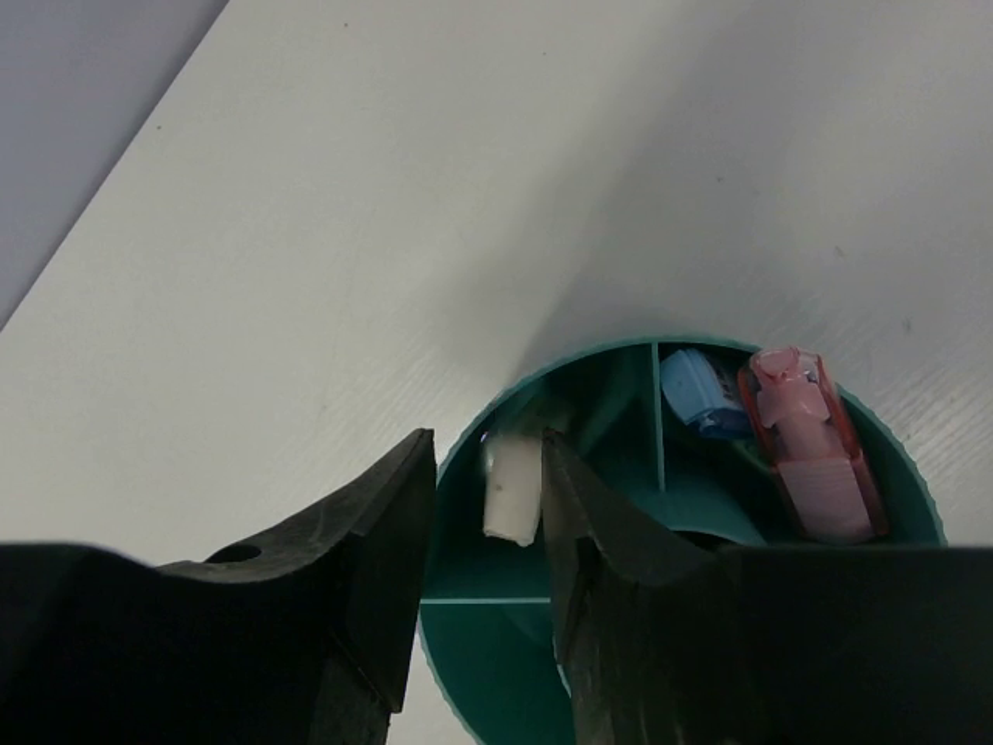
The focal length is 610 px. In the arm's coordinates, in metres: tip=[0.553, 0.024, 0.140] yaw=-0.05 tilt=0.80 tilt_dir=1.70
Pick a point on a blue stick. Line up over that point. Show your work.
Blue stick: pixel (702, 393)
Where the gripper would land: (508, 424)
Error right in the image ≈ 0.053 m
Error up in the image ≈ 0.012 m
Image right, in the arm's axes = (cos(yaw), sin(yaw)) = (cos(-0.05), sin(-0.05)) = (0.999, -0.050)
Image up, in the arm's axes = (-sin(yaw), cos(yaw)) = (0.050, 0.999)
Move = error right × image right + error up × image up = 0.053 × (0.999, -0.050) + 0.012 × (0.050, 0.999) = (0.054, 0.009) m
Goal = tip + move = (0.553, 0.024) + (0.054, 0.009) = (0.607, 0.033) m
Length of the move = √(0.054² + 0.009²) = 0.055 m
Lined up to begin with (within 0.02 m)? 0.055 ≥ 0.02, so no
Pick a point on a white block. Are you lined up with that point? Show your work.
White block: pixel (512, 489)
Where the gripper would land: (508, 424)
Error right in the image ≈ 0.002 m
Error up in the image ≈ -0.019 m
Image right, in the arm's axes = (cos(yaw), sin(yaw)) = (cos(-0.05), sin(-0.05)) = (0.999, -0.050)
Image up, in the arm's axes = (-sin(yaw), cos(yaw)) = (0.050, 0.999)
Move = error right × image right + error up × image up = 0.002 × (0.999, -0.050) + (-0.019) × (0.050, 0.999) = (0.001, -0.019) m
Goal = tip + move = (0.553, 0.024) + (0.001, -0.019) = (0.554, 0.005) m
Length of the move = √(0.001² + (-0.019)²) = 0.019 m
Lined up (within 0.02 m)? 0.019 < 0.02, so yes
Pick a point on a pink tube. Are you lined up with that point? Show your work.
Pink tube: pixel (807, 450)
Where the gripper would land: (508, 424)
Error right in the image ≈ 0.081 m
Error up in the image ≈ -0.004 m
Image right, in the arm's axes = (cos(yaw), sin(yaw)) = (cos(-0.05), sin(-0.05)) = (0.999, -0.050)
Image up, in the arm's axes = (-sin(yaw), cos(yaw)) = (0.050, 0.999)
Move = error right × image right + error up × image up = 0.081 × (0.999, -0.050) + (-0.004) × (0.050, 0.999) = (0.081, -0.008) m
Goal = tip + move = (0.553, 0.024) + (0.081, -0.008) = (0.634, 0.016) m
Length of the move = √(0.081² + (-0.008)²) = 0.081 m
Lined up (within 0.02 m)? 0.081 ≥ 0.02, so no
